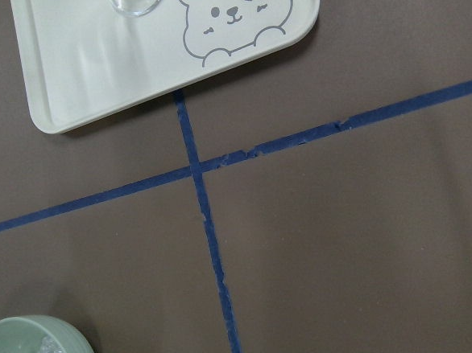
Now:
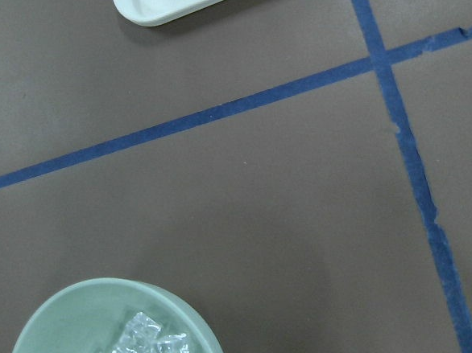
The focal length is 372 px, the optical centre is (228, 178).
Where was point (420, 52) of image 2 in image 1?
[219, 165]
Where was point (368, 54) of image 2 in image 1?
[189, 164]
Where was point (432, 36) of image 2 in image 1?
[227, 155]
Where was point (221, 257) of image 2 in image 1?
[103, 296]
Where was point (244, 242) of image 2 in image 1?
[116, 287]
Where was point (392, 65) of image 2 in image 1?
[203, 173]
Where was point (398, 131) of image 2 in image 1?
[204, 219]
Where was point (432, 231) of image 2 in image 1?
[221, 288]
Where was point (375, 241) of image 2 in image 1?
[189, 292]
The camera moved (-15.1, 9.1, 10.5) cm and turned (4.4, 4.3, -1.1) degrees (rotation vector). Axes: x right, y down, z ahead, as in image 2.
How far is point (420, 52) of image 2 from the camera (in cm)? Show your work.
Same point in image 1: (219, 165)
Lens distortion: small
With the camera's turn undone = (219, 165) rotated by (-4.4, -4.3, 1.1) degrees = (191, 193)
Parallax in x = 191 - 420 = -229 px
Pixels from centre = 191 - 228 = -37 px
Depth = (focal length * move right - pixels from centre * move ahead) / parallax = (372 * (-15.1) - (-37) * 10.5) / (-229) = (-5617.2 - (-388.5)) / (-229) = -5228.7 / (-229) = 22.8 cm
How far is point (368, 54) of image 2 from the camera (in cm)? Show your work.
Same point in image 1: (189, 164)
Lens distortion: small
With the camera's turn undone = (189, 164) rotated by (-4.4, -4.3, 1.1) degrees = (160, 192)
Parallax in x = 160 - 368 = -208 px
Pixels from centre = 160 - 228 = -68 px
Depth = (focal length * move right - pixels from centre * move ahead) / parallax = (372 * (-15.1) - (-68) * 10.5) / (-208) = (-5617.2 - (-714)) / (-208) = -4903.2 / (-208) = 23.6 cm
